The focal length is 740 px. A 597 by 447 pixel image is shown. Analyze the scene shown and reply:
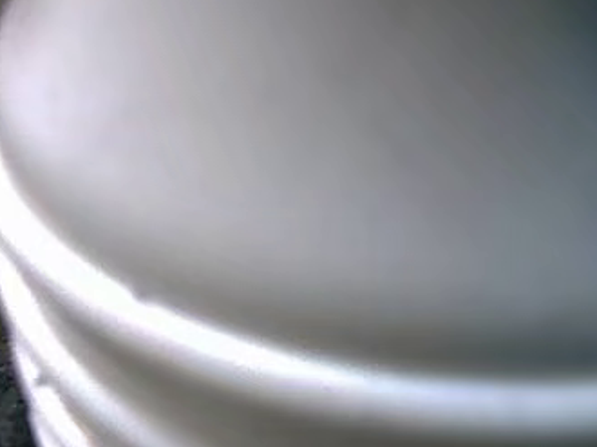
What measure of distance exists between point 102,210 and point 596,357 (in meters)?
0.043

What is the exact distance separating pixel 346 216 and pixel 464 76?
0.54 inches

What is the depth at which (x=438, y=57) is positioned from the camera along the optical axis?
5.4 cm

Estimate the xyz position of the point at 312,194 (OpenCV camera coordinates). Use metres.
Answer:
(0.001, -0.002, 0.057)

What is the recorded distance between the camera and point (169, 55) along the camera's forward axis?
0.063 meters

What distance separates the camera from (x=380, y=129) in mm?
55

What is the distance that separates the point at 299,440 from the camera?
59 mm

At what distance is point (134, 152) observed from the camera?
65 millimetres

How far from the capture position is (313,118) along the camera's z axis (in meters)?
0.057

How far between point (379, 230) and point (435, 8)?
1.7 cm

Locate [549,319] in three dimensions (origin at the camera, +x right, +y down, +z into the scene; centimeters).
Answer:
(1.8, 0.7, 5.3)

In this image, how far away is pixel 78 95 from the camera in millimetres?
69

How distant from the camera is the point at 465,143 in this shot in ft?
0.180

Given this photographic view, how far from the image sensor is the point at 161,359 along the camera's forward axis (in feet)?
0.206

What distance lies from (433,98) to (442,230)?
0.010 m

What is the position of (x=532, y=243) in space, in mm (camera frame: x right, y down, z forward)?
(18, 2, 55)

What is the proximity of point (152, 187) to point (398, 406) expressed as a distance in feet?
0.088
